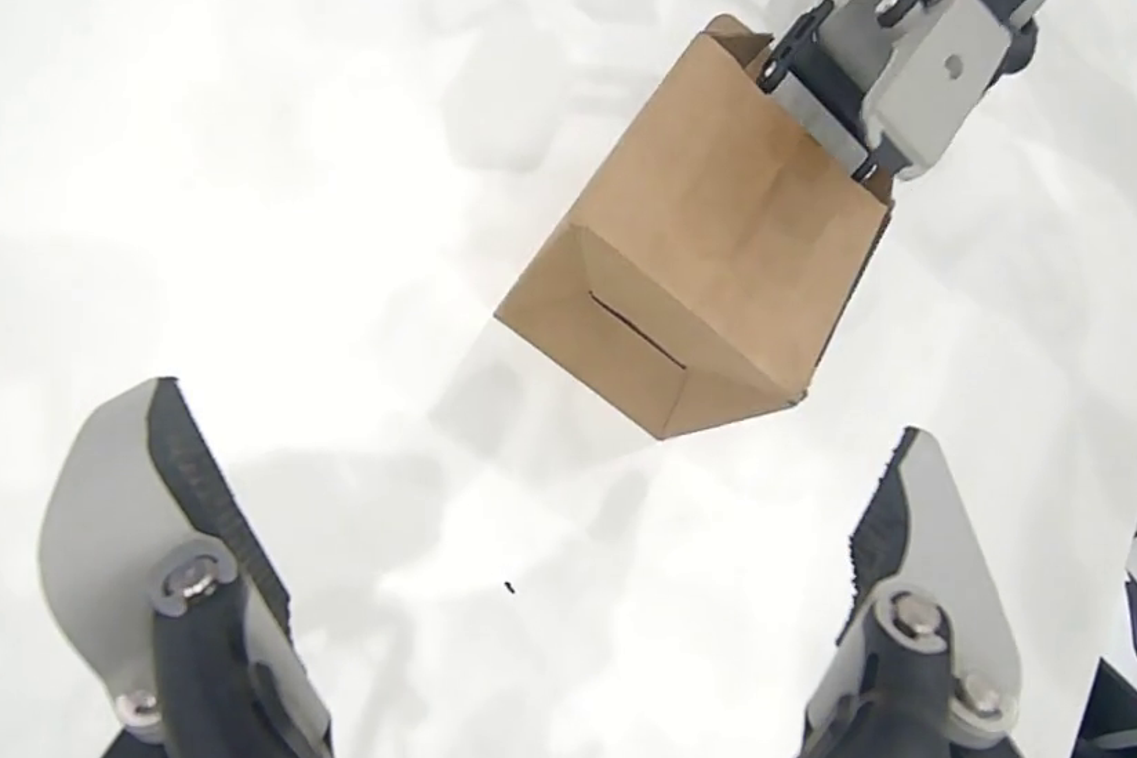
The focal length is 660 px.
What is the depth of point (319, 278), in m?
0.22
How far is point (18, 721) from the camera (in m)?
0.17
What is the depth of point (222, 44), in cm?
22.0
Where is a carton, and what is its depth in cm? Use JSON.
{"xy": [685, 268], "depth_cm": 17.7}
